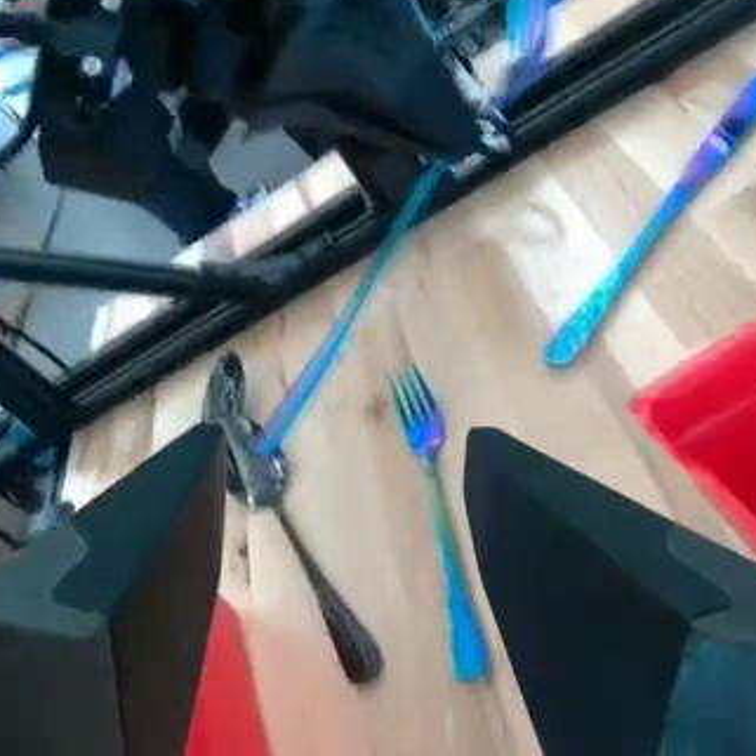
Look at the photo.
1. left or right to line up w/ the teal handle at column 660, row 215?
Right
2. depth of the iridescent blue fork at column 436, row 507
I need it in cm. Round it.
40 cm
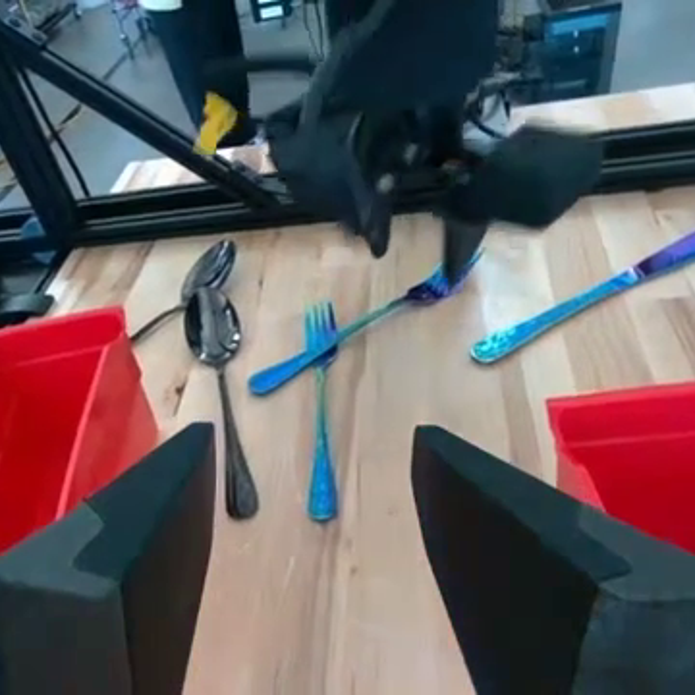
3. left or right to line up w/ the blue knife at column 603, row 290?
Right
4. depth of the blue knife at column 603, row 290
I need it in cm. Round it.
43 cm
